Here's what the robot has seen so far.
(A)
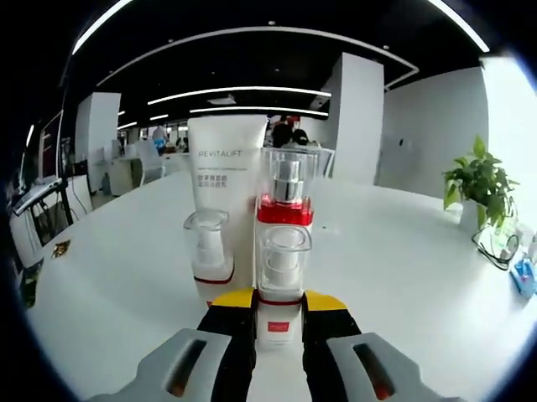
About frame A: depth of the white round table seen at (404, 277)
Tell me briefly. Roughly 22.2 centimeters.
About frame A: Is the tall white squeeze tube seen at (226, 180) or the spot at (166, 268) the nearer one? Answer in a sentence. The closer one is the tall white squeeze tube seen at (226, 180).
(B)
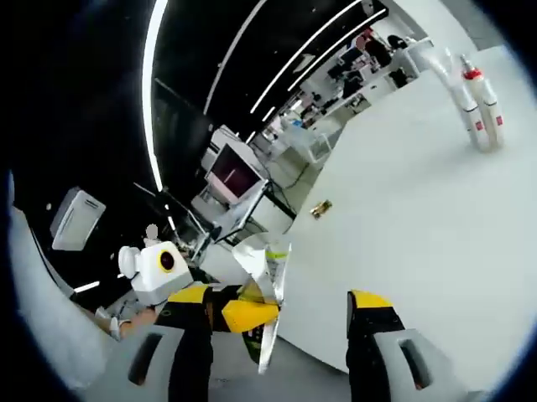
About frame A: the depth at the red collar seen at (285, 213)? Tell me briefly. Maybe 10.9 centimeters.
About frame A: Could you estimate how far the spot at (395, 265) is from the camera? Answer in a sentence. The camera is 25.2 centimeters from the spot at (395, 265).
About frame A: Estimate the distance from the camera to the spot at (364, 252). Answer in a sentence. Its depth is about 29.1 centimeters.
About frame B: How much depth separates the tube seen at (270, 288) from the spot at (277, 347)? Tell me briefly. By about 12.1 centimeters.
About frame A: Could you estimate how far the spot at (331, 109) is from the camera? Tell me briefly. 250.2 centimeters, roughly.
